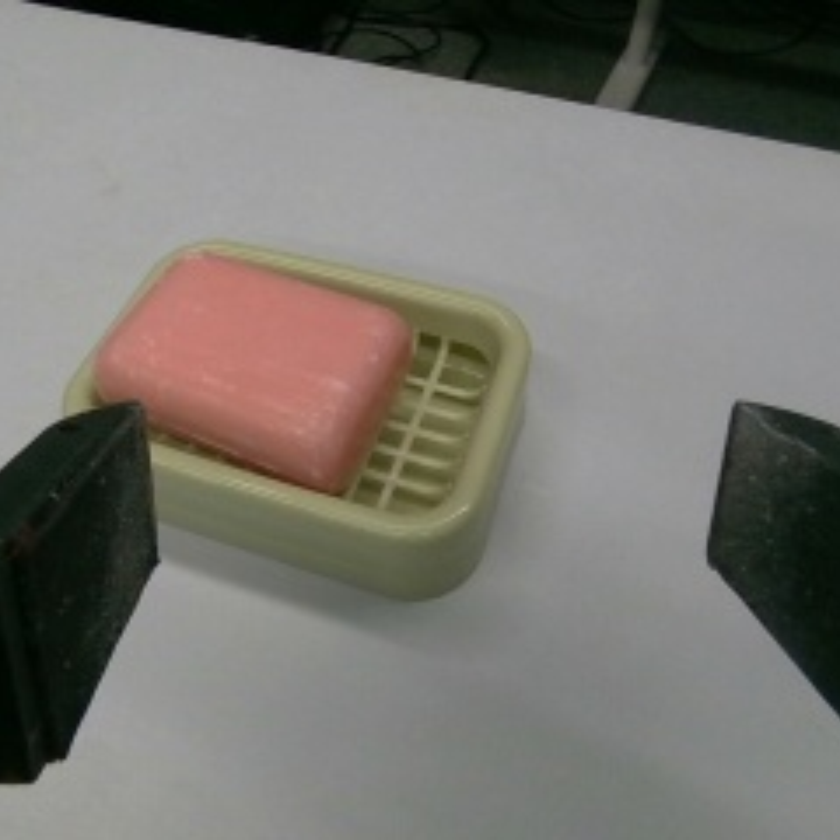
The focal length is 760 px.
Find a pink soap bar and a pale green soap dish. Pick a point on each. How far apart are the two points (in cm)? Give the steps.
Pink soap bar: at (260, 358), depth ≈ 20.0 cm
Pale green soap dish: at (393, 533), depth ≈ 18.4 cm
Gap across the image ≈ 5.5 cm
Depth gap = 20.0 - 18.4 = 1.6 cm
Distance = sqrt(gap across the image^2 + depth gap^2) = sqrt(5.5^2 + 1.6^2) = 5.7 cm
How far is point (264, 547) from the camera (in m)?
0.21
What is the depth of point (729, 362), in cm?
24.9
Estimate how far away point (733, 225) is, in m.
0.29
